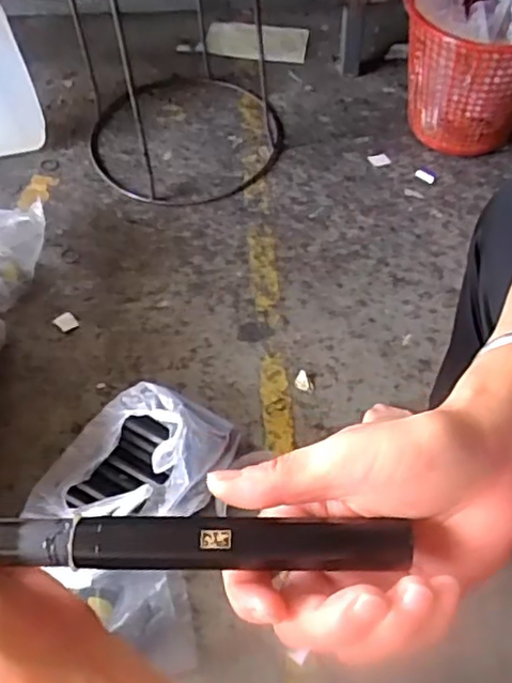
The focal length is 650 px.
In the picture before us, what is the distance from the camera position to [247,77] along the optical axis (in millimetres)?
1300

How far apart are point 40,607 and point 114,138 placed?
107.8cm

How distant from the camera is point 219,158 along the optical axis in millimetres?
1178

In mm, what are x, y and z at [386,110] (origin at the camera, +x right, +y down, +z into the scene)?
(247, -436, 1213)

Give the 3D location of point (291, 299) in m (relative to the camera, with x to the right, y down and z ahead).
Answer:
(0.055, -0.065, 1.004)

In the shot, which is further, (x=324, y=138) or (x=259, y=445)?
(x=324, y=138)

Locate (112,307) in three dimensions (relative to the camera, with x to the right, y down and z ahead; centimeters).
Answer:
(-21.8, -5.3, 100.9)

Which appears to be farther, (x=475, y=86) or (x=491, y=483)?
(x=475, y=86)

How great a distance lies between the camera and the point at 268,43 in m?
1.297

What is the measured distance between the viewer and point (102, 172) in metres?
1.164

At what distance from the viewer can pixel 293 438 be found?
878 mm

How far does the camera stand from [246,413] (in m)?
0.906

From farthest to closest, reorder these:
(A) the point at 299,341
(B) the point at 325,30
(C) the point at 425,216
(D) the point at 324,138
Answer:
(B) the point at 325,30
(D) the point at 324,138
(C) the point at 425,216
(A) the point at 299,341

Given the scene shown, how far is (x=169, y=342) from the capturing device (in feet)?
3.197

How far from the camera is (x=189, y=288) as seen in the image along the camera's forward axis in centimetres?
102.6

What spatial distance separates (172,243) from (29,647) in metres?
0.874

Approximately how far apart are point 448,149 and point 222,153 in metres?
0.402

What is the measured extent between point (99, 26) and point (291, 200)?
539mm

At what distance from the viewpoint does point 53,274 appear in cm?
104.8

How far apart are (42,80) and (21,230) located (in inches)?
18.59

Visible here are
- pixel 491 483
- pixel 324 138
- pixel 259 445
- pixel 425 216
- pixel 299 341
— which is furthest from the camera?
pixel 324 138

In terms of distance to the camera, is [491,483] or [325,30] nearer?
[491,483]

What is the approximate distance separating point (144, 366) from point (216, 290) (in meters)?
0.168
